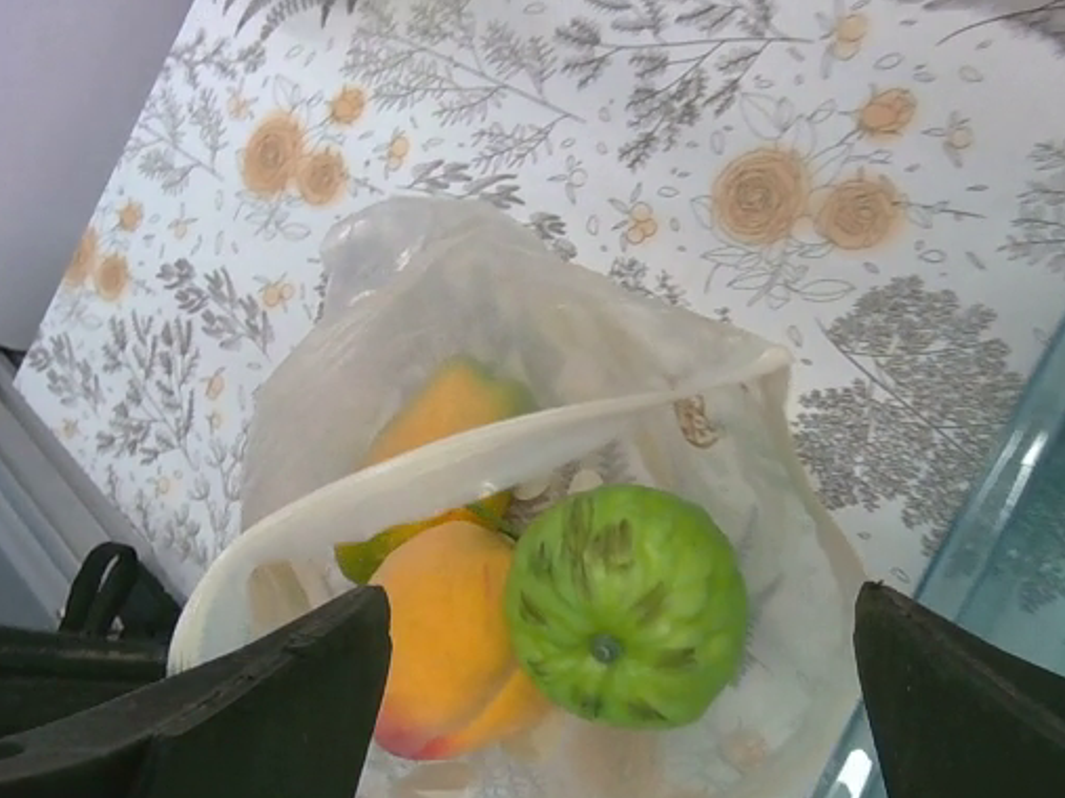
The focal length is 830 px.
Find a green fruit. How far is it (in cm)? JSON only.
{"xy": [624, 584], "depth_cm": 21.9}
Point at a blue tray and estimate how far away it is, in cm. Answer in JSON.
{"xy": [1063, 565], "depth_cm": 28.0}
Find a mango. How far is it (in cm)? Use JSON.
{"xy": [463, 696], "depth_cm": 26.3}
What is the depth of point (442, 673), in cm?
26.0
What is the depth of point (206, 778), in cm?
8.5
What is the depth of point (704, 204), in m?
0.340
